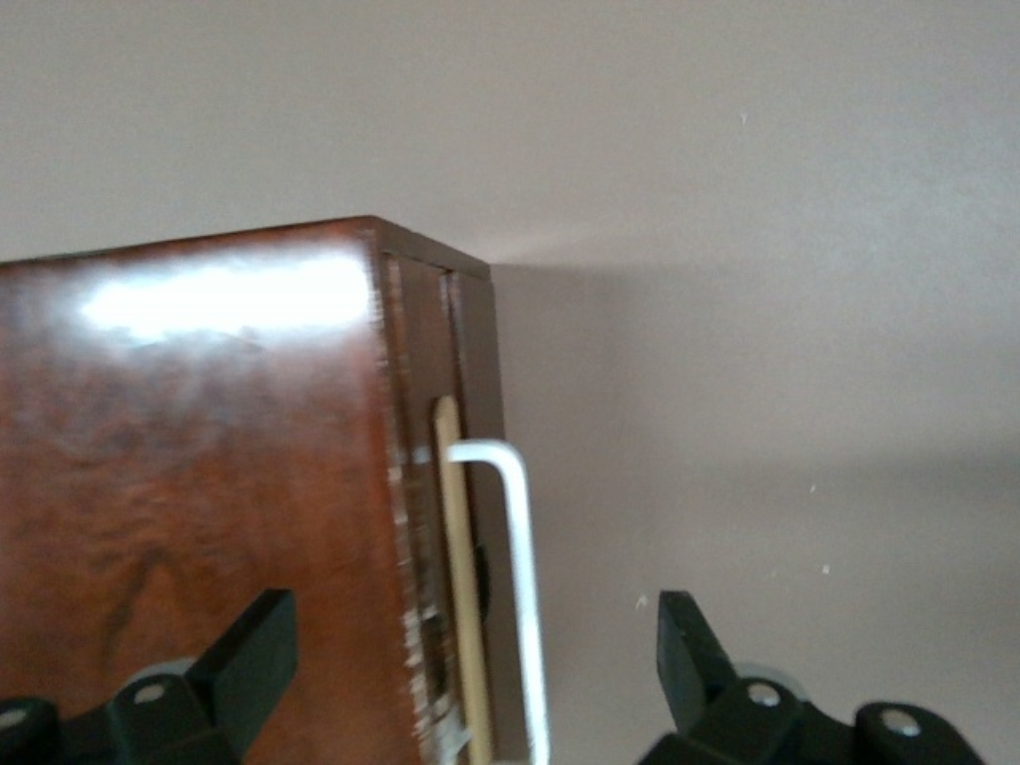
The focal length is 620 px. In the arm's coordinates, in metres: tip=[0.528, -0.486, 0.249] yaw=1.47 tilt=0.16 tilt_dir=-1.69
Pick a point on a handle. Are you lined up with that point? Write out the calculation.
Handle: at (501, 455)
Going straight down, the gripper lands at: (529, 513)
Error right in the image: about -0.011 m
Error up in the image: about 0.025 m
Image right, in the arm's axes = (cos(yaw), sin(yaw)) = (cos(1.47), sin(1.47)) = (0.101, 0.995)
Image up, in the arm's axes = (-sin(yaw), cos(yaw)) = (-0.995, 0.101)
Move = error right * image right + error up * image up = -0.011 * (0.101, 0.995) + 0.025 * (-0.995, 0.101) = (-0.026, -0.008) m
New position = tip + move = (0.528, -0.486) + (-0.026, -0.008) = (0.502, -0.494) m
Length of the move = sqrt((-0.026)^2 + (-0.008)^2) = 0.027 m
Lined up (within 0.02 m)? 0.027 >= 0.02, so no
